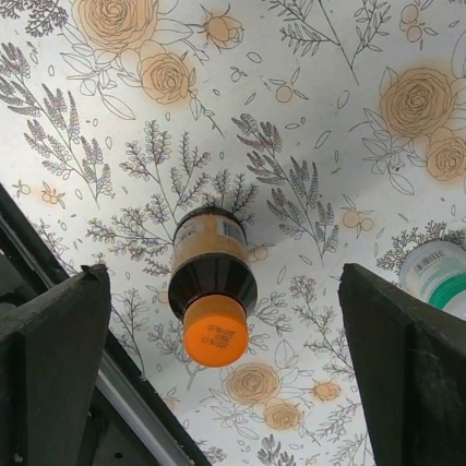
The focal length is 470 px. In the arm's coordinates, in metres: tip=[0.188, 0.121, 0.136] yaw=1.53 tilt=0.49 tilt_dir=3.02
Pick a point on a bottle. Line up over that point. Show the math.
Bottle: at (211, 288)
Spot straight below the gripper: (216, 158)
Gap right in the picture ≈ -0.004 m
Gap up in the picture ≈ -0.039 m
Picture right, in the arm's axes = (cos(yaw), sin(yaw)) = (cos(1.53), sin(1.53)) = (0.041, 0.999)
Picture up, in the arm's axes = (-sin(yaw), cos(yaw)) = (-0.999, 0.041)
Move = gap right × picture right + gap up × picture up = -0.004 × (0.041, 0.999) + (-0.039) × (-0.999, 0.041) = (0.039, -0.006) m
New position = tip + move = (0.188, 0.121) + (0.039, -0.006) = (0.227, 0.115) m
Distance to move = √(0.039² + (-0.006)²) = 0.039 m
Lined up before the move (within 0.02 m)? 0.039 ≥ 0.02, so no
